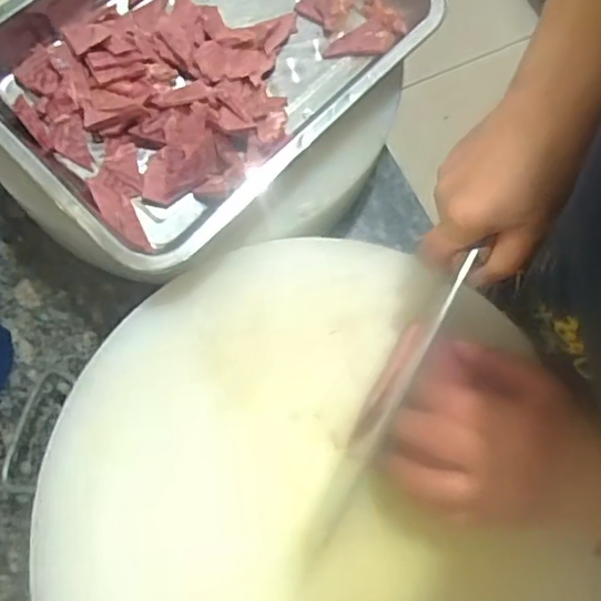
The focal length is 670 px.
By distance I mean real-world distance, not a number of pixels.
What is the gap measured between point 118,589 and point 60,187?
260 mm

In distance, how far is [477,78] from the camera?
1508mm

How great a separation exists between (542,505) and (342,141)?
0.907 ft

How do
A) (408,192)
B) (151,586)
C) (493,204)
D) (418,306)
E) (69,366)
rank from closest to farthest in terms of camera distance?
(493,204)
(151,586)
(418,306)
(69,366)
(408,192)

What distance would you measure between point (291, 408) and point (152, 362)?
10.2cm

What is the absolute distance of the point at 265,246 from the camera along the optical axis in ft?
1.666

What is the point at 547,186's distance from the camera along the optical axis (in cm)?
39.2

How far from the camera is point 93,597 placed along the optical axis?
44.9cm

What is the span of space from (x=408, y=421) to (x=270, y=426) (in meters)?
0.107

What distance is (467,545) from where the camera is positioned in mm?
466

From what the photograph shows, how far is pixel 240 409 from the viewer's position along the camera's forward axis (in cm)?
48.5

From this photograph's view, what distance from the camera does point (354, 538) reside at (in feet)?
1.545

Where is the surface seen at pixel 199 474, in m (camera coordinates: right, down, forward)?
(-0.068, 0.112, 0.474)

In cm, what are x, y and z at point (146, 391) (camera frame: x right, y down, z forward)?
(-10.6, 6.0, 47.9)

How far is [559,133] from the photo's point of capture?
1.247 feet

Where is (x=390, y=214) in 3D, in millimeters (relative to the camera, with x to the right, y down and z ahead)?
(84, -82, 627)

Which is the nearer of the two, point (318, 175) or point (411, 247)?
point (318, 175)

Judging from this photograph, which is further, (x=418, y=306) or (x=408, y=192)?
(x=408, y=192)

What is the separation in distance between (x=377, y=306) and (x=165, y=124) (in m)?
0.213

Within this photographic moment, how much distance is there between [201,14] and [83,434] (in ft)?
1.132

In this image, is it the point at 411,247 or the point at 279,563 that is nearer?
the point at 279,563

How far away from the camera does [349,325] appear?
1.638 feet

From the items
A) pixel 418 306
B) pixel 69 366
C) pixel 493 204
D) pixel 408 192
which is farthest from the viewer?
pixel 408 192
